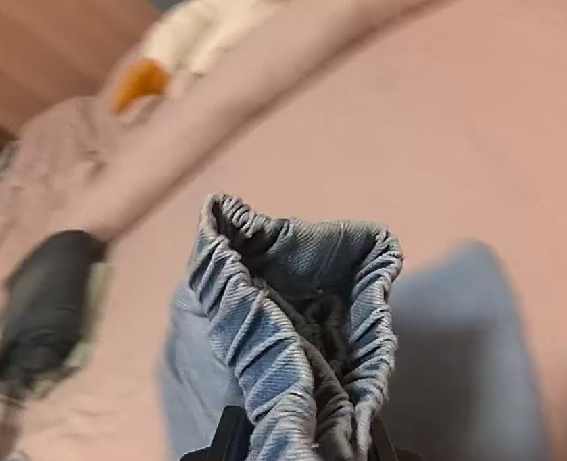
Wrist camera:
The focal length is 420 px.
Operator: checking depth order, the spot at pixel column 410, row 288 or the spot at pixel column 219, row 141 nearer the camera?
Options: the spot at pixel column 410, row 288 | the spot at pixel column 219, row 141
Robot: the spot at pixel column 410, row 288
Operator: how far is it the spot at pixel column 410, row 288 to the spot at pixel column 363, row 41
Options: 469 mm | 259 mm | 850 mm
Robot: 259 mm
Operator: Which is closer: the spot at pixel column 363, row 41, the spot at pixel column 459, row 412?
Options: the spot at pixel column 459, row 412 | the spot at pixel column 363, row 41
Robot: the spot at pixel column 459, row 412
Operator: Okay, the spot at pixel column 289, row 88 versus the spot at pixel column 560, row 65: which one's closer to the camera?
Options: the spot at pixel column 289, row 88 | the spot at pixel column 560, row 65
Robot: the spot at pixel column 560, row 65
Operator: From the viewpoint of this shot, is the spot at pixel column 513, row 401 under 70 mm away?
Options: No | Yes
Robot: No
